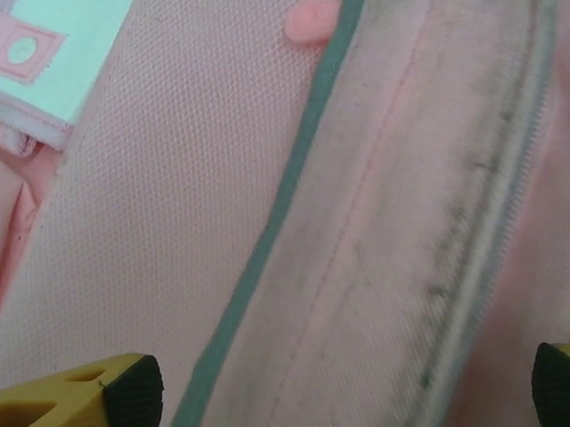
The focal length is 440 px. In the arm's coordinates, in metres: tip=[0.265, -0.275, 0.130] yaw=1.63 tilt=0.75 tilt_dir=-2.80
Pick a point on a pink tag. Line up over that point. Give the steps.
Pink tag: at (22, 48)
Going straight down, the gripper lands at: (367, 357)
Error right in the picture ≈ -0.139 m
Error up in the picture ≈ 0.116 m
Picture right, in the arm's axes = (cos(yaw), sin(yaw)) = (cos(1.63), sin(1.63)) = (-0.059, 0.998)
Picture up, in the arm's axes = (-sin(yaw), cos(yaw)) = (-0.998, -0.059)
Move = error right × picture right + error up × picture up = -0.139 × (-0.059, 0.998) + 0.116 × (-0.998, -0.059) = (-0.108, -0.146) m
New position = tip + move = (0.265, -0.275) + (-0.108, -0.146) = (0.157, -0.421) m
Length of the move = √((-0.108)² + (-0.146)²) = 0.182 m
Lined up before moving (within 0.02 m)? 0.182 ≥ 0.02, so no
